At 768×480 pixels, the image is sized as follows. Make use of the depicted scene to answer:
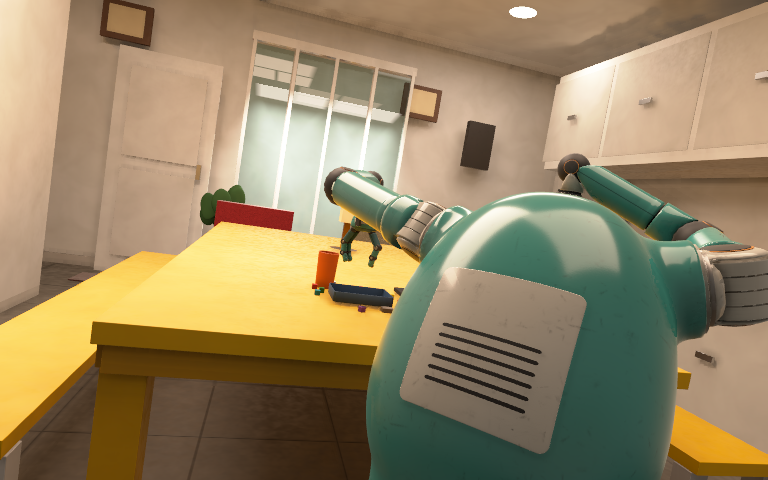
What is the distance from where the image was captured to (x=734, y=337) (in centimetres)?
285.8

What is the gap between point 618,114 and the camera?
13.467ft

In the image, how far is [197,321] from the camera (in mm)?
1116

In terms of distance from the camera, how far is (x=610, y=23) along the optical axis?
4.24 meters

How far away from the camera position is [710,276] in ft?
2.07

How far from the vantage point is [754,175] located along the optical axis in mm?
3486

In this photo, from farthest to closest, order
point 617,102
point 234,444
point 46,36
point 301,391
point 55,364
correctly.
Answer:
point 617,102
point 46,36
point 301,391
point 234,444
point 55,364

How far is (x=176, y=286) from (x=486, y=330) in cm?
113.1

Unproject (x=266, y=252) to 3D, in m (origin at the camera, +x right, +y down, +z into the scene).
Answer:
(-0.593, 0.063, 2.426)

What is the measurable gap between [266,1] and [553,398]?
5436 mm

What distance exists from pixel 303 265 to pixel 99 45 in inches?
159.93

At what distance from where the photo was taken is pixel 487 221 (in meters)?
0.67

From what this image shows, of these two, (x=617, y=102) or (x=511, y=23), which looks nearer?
(x=617, y=102)

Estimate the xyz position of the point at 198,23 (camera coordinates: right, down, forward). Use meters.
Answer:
(-1.899, -2.216, 4.920)

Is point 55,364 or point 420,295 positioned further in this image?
point 55,364

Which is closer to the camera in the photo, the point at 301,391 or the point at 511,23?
the point at 301,391

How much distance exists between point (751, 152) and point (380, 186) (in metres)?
2.96

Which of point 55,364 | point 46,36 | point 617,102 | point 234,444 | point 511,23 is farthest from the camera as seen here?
point 511,23

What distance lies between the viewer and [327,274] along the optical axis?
173.1cm

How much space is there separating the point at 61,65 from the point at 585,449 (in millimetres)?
4257

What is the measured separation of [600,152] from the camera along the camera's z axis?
14.009ft

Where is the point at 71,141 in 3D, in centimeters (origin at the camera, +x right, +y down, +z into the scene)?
(-310.4, -97.8, 477.5)

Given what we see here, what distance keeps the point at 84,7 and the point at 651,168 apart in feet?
17.77
